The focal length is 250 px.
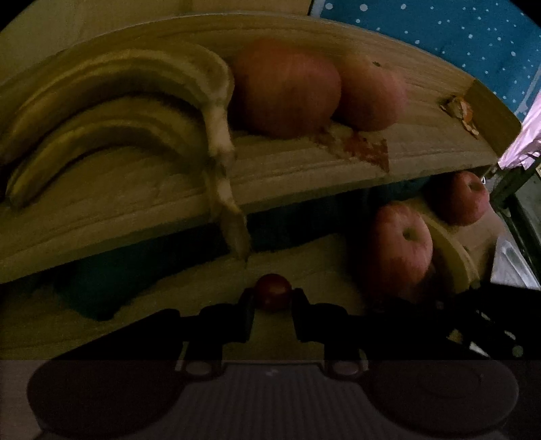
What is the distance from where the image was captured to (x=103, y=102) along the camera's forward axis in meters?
0.103

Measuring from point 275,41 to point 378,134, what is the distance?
0.361 feet

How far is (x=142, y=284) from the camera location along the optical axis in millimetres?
141

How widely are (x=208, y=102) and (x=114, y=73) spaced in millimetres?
56

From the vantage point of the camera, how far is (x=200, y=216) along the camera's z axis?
122mm

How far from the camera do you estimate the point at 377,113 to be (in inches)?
5.99

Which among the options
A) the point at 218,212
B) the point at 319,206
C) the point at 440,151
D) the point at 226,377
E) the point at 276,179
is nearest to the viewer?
the point at 226,377

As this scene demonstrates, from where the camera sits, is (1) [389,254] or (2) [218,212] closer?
(2) [218,212]

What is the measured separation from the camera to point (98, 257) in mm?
114

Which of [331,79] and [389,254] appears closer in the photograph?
[331,79]

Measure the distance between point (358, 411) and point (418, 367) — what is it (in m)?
0.025

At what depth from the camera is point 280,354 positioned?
0.154 meters

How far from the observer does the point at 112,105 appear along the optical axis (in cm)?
10.5

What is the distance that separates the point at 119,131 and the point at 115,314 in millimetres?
120

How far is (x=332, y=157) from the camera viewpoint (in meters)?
0.155

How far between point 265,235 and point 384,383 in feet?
0.425

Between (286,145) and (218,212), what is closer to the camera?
(218,212)

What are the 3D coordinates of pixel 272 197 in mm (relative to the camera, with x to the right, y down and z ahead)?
(0, -20, 133)

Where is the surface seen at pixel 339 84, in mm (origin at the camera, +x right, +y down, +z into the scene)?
(42, -93, 132)

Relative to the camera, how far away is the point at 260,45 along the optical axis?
0.114 m

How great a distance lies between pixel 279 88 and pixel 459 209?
0.734 feet

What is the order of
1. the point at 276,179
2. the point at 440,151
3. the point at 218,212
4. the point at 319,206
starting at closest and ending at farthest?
the point at 218,212, the point at 276,179, the point at 319,206, the point at 440,151

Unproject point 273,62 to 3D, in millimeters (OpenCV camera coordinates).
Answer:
(0, -92, 111)
